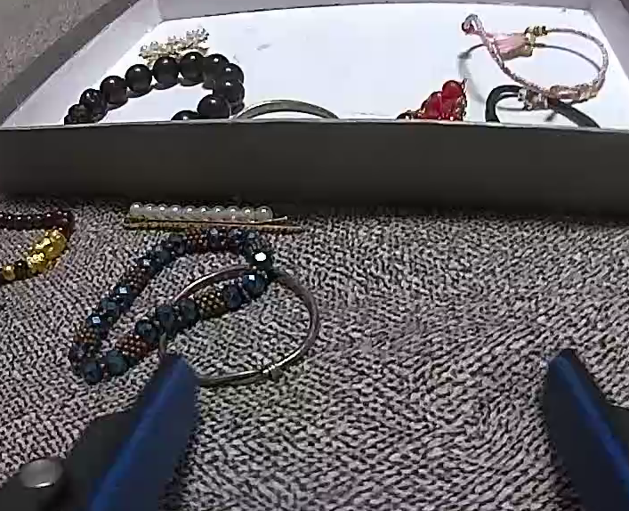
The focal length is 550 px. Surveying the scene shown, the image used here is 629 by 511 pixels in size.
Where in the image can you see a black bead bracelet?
(166,77)

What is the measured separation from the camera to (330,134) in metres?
0.16

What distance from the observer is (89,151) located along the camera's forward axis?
0.19 m

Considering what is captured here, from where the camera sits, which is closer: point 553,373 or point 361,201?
point 553,373

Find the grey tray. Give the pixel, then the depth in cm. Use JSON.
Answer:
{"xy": [345, 171], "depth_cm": 17.1}

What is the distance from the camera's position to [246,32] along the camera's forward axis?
29.8 cm

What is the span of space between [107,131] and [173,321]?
0.237ft

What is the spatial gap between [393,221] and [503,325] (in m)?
0.05

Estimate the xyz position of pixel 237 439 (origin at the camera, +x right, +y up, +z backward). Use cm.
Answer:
(-1.9, -4.3, -12.3)

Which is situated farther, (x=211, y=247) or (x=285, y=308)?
(x=211, y=247)

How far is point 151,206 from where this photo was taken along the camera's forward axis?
194 millimetres

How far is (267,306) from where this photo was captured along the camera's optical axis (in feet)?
0.51

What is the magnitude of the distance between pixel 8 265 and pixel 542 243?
181 millimetres

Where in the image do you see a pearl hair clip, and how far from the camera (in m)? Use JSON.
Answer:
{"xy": [203, 214], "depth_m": 0.185}

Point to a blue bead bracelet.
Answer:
[159, 313]

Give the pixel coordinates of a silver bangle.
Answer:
(304, 328)

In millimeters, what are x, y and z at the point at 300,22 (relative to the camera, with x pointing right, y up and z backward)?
(-10, 134, -298)

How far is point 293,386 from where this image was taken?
0.13 meters

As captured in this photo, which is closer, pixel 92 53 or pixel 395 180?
pixel 395 180

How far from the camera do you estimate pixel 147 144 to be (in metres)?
0.18

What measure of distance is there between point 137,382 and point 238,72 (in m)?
0.15

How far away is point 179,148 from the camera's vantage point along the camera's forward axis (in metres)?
0.18

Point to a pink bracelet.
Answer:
[550, 65]
